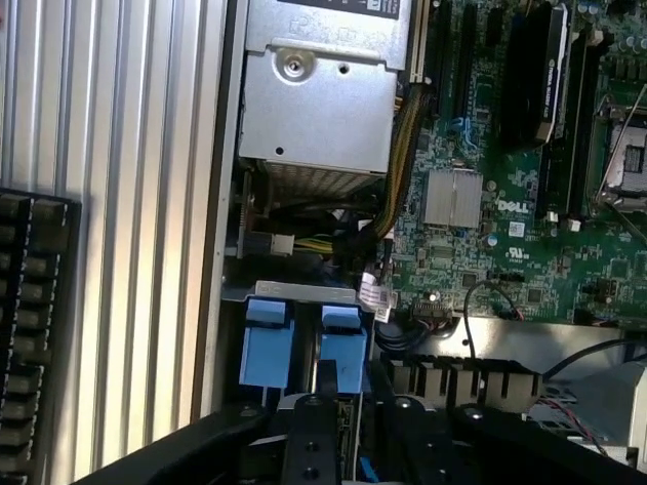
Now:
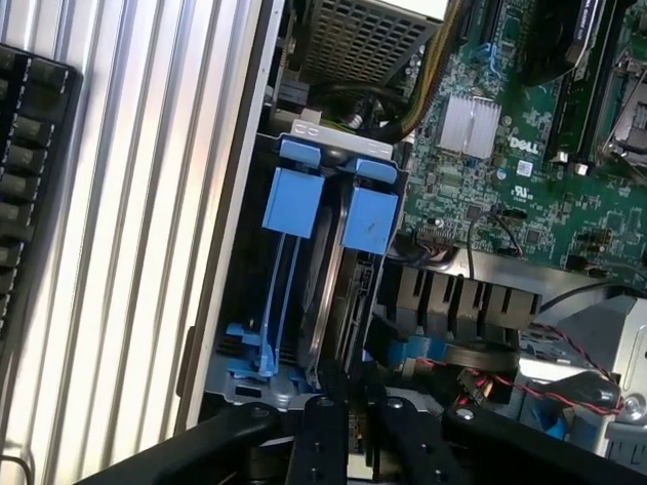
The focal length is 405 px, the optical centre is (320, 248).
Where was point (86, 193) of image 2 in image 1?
[96, 307]
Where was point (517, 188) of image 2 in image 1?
[511, 249]
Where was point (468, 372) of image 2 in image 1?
hidden
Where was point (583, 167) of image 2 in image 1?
[576, 223]
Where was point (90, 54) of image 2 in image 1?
[86, 182]
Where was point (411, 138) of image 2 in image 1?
[390, 234]
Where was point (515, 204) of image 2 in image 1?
[511, 266]
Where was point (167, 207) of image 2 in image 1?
[172, 310]
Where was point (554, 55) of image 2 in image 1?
[525, 130]
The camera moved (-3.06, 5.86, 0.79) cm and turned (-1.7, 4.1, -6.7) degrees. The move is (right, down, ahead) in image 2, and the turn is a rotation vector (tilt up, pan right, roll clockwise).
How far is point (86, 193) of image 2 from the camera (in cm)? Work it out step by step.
In image 1: (96, 307)
Lens distortion: small
With the camera's turn undone = (96, 307) rotated by (1.7, -4.1, 6.7) degrees = (52, 268)
Shift in y = 268 − 193 = 75 px
Pixels from centre = 268 − 248 = 20 px
Depth = (focal length × move down − pixels from centre × move ahead) / shift = (405 × 5.86 − 20 × 0.79) / 75 = (2373.3 − 15.8) / 75 = 2357.5 / 75 = 31.4 cm
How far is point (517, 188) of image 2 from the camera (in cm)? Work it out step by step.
In image 1: (511, 249)
Lens distortion: small
With the camera's turn undone = (511, 249) rotated by (1.7, -4.1, 6.7) degrees = (476, 257)
Shift in y = 257 − 188 = 69 px
Pixels from centre = 257 − 248 = 9 px
Depth = (focal length × move down − pixels from centre × move ahead) / shift = (405 × 5.86 − 9 × 0.79) / 69 = (2373.3 − 7.11) / 69 = 2366.19 / 69 = 34.3 cm
